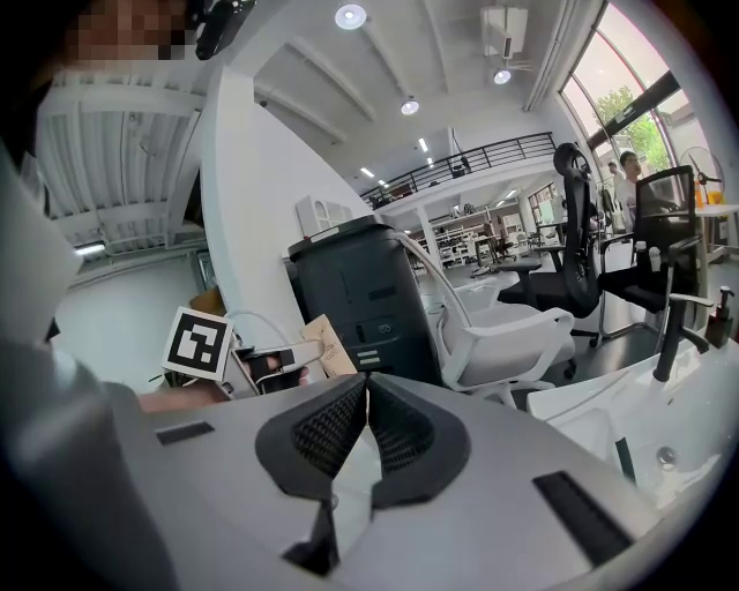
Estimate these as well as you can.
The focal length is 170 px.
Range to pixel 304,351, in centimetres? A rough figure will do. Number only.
21
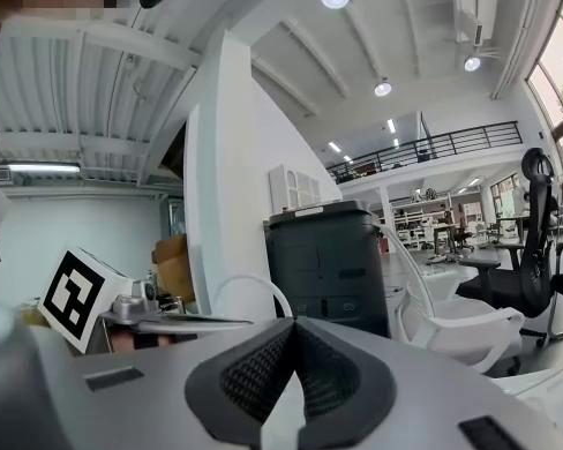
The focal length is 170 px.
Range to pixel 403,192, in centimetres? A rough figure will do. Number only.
463
